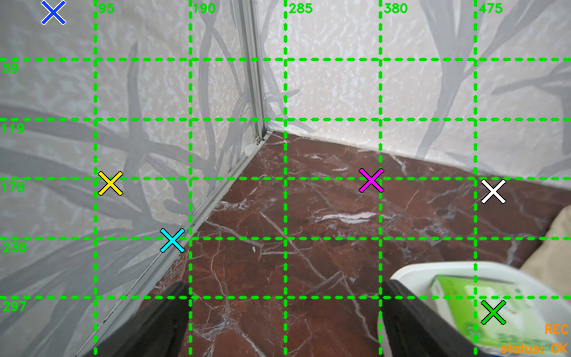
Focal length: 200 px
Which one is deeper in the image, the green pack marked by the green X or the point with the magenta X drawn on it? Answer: point with the magenta X drawn on it
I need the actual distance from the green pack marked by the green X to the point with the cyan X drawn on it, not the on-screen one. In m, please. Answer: 0.425
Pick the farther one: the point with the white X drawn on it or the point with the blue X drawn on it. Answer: point with the white X drawn on it
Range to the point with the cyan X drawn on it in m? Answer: 0.357
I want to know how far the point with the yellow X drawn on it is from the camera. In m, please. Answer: 0.250
